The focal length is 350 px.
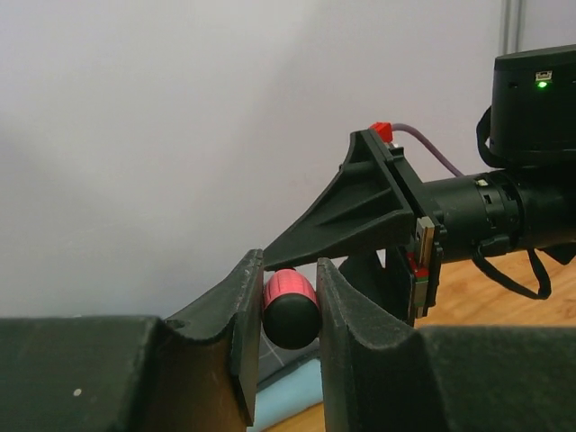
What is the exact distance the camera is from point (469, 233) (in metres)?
0.212

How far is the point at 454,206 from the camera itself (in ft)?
0.697

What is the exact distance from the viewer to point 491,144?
0.223 metres

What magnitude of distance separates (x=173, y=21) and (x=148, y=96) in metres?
0.108

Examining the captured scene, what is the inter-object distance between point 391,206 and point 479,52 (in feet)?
2.262

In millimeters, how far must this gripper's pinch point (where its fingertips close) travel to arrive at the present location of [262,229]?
482

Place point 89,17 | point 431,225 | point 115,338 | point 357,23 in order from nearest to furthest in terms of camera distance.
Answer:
point 115,338
point 431,225
point 89,17
point 357,23

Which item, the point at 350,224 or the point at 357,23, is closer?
the point at 350,224

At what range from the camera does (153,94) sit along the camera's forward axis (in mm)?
494

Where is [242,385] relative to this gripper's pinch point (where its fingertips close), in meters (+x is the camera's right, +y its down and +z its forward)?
(-0.011, 0.021, -0.067)

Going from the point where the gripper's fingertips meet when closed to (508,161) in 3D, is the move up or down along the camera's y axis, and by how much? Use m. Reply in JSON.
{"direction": "up", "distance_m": 0.055}

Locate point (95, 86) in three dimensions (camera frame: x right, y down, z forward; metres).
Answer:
(-0.264, -0.177, 0.465)

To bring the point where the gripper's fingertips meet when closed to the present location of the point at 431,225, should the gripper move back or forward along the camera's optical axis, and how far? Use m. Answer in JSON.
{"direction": "forward", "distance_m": 0.034}

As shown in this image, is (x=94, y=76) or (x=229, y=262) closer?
(x=94, y=76)

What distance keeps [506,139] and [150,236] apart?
0.498 metres

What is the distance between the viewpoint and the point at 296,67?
565 millimetres

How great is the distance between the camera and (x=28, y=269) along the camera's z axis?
498mm

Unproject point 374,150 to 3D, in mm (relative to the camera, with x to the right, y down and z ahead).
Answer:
(51, -43, 222)

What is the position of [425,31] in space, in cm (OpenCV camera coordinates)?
(24.2, -34.5, 63.9)

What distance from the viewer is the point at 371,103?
0.640 m

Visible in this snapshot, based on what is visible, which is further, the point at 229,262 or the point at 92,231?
the point at 229,262

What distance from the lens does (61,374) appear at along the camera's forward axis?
31mm

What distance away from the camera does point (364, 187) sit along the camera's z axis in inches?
8.55

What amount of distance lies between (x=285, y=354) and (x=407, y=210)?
0.371 meters

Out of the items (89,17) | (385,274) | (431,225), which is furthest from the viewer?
(89,17)

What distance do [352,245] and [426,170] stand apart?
2.067 feet

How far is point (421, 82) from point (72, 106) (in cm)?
58.9
